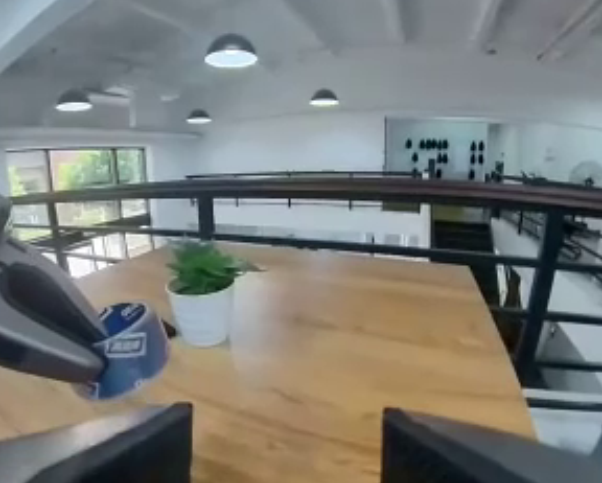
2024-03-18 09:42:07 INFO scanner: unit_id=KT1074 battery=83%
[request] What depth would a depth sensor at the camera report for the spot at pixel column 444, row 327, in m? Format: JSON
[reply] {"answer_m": 0.53}
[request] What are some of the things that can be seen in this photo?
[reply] In view are a potted green plant, a blue roll that looks like tape, a table, dark railings, hanging lamps, windows and parts of a gripper.
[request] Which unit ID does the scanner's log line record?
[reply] The log line records the unit ID KT1074.
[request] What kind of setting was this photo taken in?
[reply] It was taken on an upper level of a bright indoor space with white walls, overlooking an open area below.
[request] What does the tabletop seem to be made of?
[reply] Light brown wood
